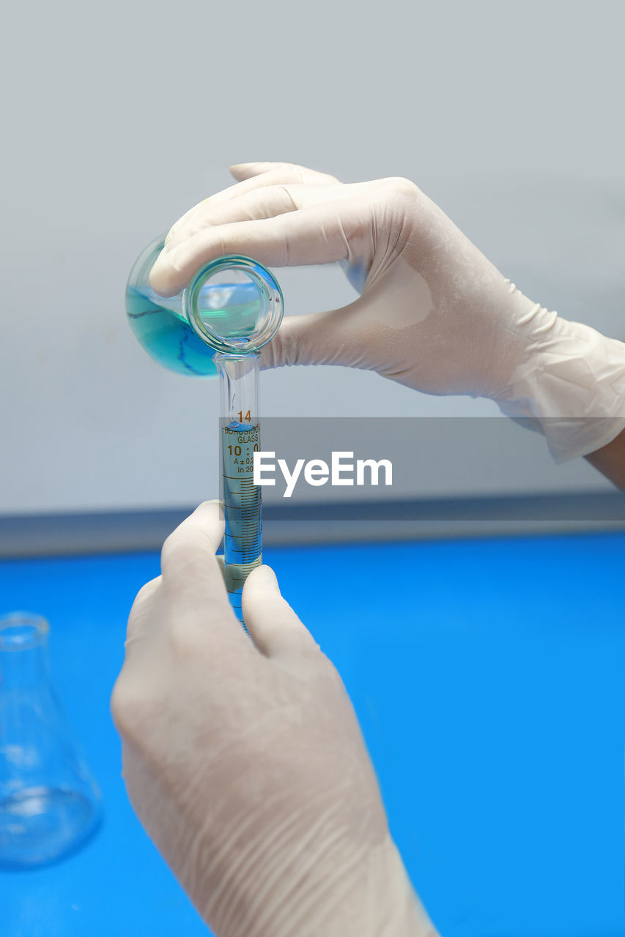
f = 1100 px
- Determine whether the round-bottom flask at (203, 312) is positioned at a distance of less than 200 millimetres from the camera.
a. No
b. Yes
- a. No
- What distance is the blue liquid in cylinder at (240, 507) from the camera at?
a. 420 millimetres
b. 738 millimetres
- a. 420 millimetres
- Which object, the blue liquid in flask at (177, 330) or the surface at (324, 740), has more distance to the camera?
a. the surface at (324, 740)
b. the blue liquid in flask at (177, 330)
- b. the blue liquid in flask at (177, 330)
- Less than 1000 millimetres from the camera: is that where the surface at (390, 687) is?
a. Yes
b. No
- a. Yes
